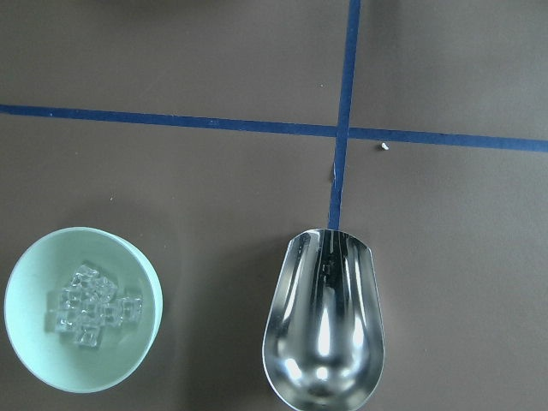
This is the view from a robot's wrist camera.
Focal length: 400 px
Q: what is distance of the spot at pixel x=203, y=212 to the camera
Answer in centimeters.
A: 37.2 centimetres.
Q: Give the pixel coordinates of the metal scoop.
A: x=325, y=330
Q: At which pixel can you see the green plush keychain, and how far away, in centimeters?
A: I'd need a view that shows the green plush keychain, and this one doesn't.
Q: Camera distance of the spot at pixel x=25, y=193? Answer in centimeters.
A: 39.4 centimetres.
